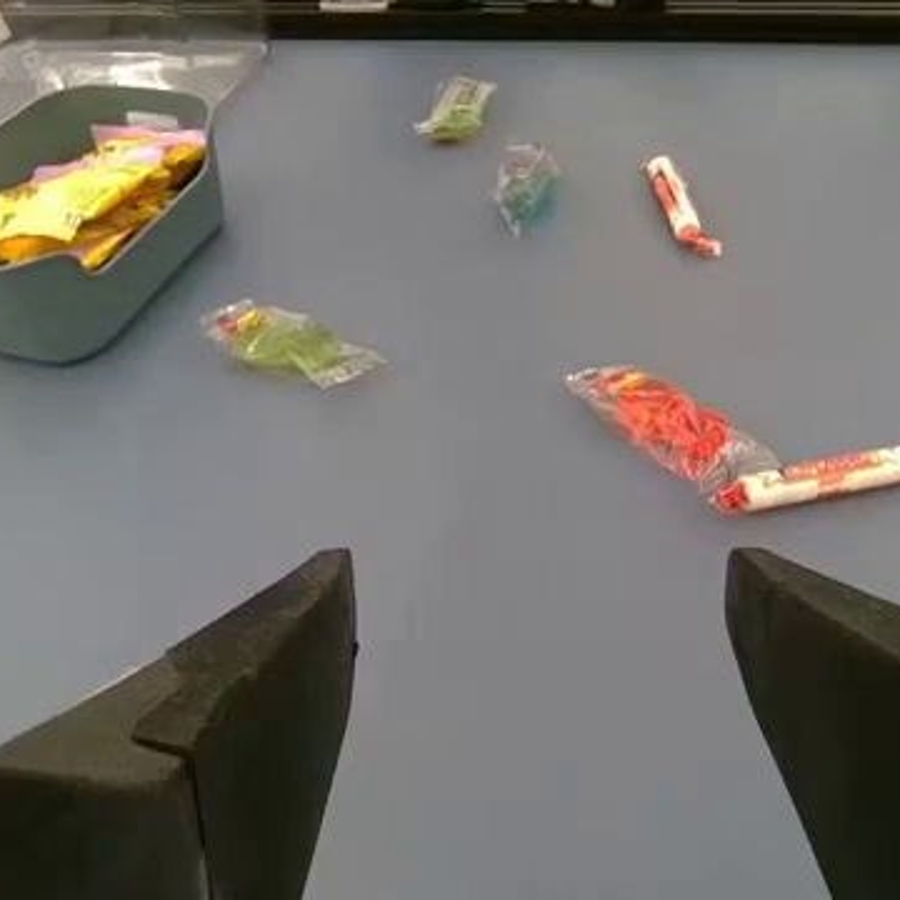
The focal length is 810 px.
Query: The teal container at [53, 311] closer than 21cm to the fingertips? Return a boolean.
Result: False
